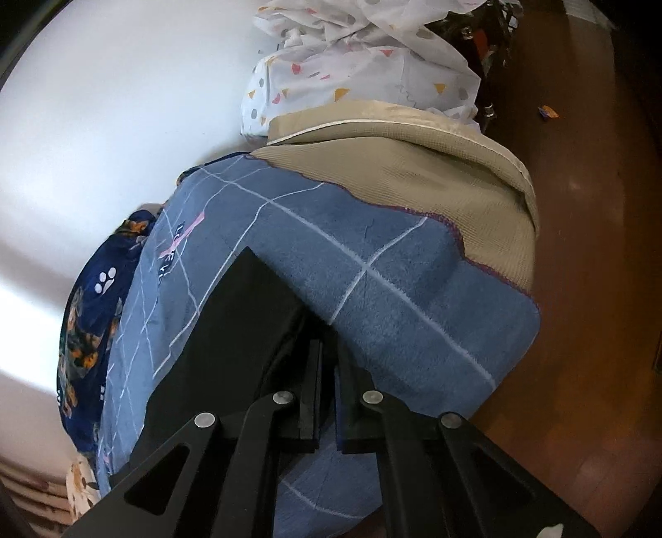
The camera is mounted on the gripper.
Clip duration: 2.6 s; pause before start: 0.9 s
Can you tell how far the spot seen at (x=244, y=314) is from the camera?
=> approx. 146 millimeters
I want to know how far the surface at (x=130, y=397) is from the camera.
=> approx. 281 millimeters
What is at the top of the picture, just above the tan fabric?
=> White fabric with colorful shapes
Is the surface at (x=499, y=102) further back in the scene than the sheet seen at (x=413, y=297)? Yes or no?
=> yes
Give me the depth of the spot seen at (x=434, y=165).
=> approx. 247 millimeters
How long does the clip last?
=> The clip lasts 2.6 s.
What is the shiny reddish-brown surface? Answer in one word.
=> Floor
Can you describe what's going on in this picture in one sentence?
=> A black two-fingered gripper is positioned over a blue cloth with white lines, with other fabrics around it and a brown floor to the right.
